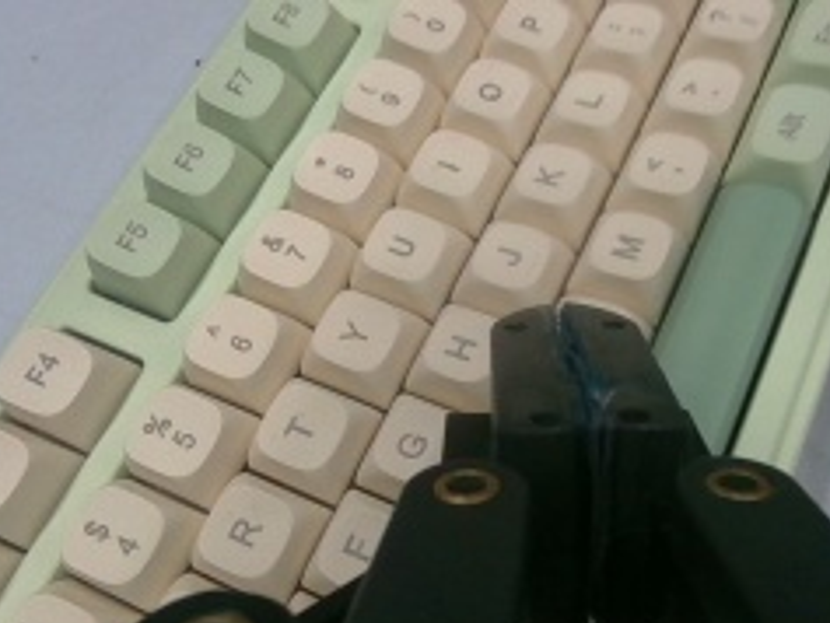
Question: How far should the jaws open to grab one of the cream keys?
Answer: About 1.6 centimetres.

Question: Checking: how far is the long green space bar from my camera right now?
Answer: About 13.1 centimetres.

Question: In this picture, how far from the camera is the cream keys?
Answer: About 13.3 centimetres.

